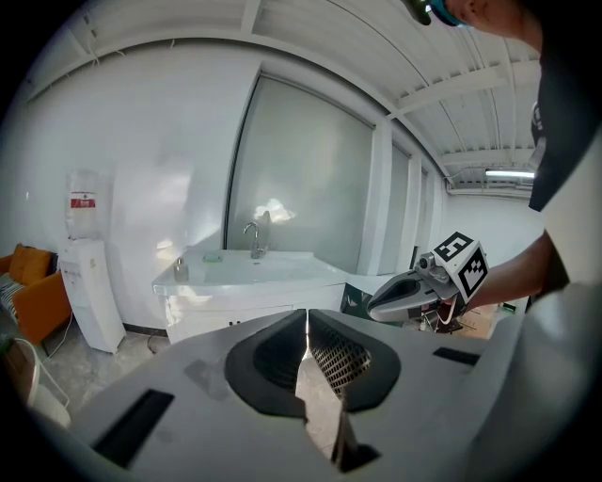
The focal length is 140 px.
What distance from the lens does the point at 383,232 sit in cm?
165.8

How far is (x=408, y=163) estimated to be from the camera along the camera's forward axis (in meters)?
2.01

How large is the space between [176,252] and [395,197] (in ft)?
8.75

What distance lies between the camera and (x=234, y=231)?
1.08 metres

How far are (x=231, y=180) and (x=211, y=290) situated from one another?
87.7 centimetres

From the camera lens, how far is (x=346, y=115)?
4.465 feet

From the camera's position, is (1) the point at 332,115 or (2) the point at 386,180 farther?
(2) the point at 386,180

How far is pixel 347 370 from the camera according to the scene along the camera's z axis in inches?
2.64

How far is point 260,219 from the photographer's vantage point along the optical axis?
1161 mm

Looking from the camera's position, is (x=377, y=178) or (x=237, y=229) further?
(x=377, y=178)

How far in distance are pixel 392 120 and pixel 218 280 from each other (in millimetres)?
2735

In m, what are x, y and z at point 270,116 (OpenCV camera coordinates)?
(-0.296, -1.126, 1.021)

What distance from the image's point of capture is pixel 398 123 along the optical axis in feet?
5.06

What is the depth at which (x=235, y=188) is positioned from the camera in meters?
1.04

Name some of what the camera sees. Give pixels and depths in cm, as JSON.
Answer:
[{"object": "cabinet", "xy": [234, 301], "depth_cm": 57.5}]

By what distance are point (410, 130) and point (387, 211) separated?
1484 mm

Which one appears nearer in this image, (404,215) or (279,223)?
(279,223)

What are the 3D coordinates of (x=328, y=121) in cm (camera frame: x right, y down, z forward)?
(27.8, -130.2, 127.2)
